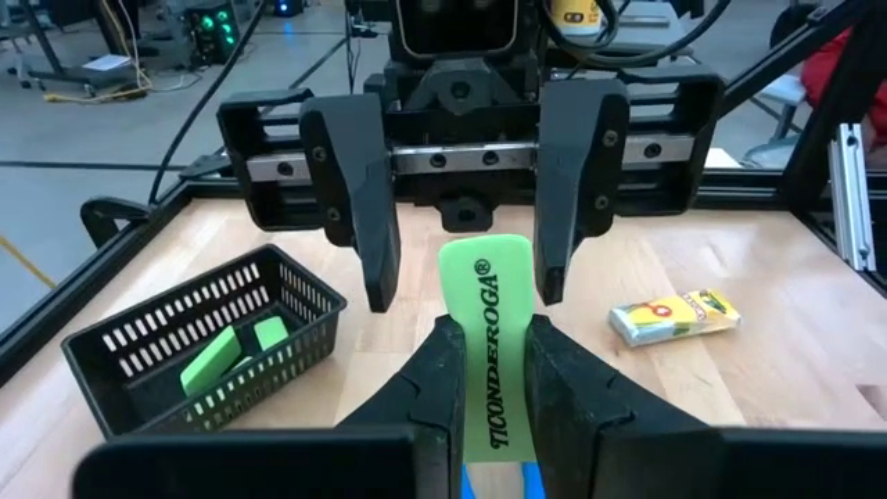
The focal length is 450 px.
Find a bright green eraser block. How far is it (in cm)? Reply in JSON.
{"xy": [488, 290], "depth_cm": 10.2}
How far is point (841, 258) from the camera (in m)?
0.45
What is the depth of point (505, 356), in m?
0.10
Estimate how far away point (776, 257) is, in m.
0.45
